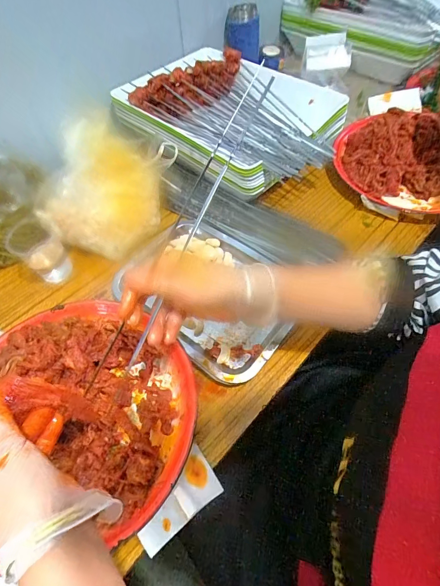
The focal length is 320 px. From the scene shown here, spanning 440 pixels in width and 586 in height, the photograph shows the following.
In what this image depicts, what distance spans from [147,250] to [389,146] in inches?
18.59

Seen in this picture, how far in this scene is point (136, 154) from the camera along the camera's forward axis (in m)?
0.60

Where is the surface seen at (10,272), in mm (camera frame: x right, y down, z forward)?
(-341, -33, 523)

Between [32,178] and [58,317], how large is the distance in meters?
0.24

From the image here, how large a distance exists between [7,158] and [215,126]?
0.36m

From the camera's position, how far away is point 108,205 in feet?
1.60

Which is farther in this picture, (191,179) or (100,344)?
(191,179)

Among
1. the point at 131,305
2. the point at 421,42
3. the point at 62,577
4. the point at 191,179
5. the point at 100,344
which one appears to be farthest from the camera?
the point at 421,42

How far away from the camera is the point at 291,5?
0.80 m

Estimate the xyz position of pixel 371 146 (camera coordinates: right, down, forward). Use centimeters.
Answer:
(28.1, -27.1, 60.5)

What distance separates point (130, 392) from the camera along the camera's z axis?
1.306 feet

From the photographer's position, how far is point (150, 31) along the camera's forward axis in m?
0.81

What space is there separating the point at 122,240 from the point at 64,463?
12.39 inches

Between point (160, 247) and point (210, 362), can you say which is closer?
point (210, 362)

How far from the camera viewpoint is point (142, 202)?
0.51 meters

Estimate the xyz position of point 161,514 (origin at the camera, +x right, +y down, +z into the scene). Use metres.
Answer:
(-0.061, 0.231, 0.335)

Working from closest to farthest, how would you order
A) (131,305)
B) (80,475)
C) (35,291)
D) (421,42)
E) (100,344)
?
(131,305) < (80,475) < (100,344) < (35,291) < (421,42)

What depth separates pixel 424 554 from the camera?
17.5 cm

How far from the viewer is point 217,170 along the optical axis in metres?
0.55

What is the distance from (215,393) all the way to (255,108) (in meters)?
0.54

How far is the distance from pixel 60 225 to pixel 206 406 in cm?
34.1

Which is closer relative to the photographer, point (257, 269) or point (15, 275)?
point (257, 269)

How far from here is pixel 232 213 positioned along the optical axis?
1.879 ft
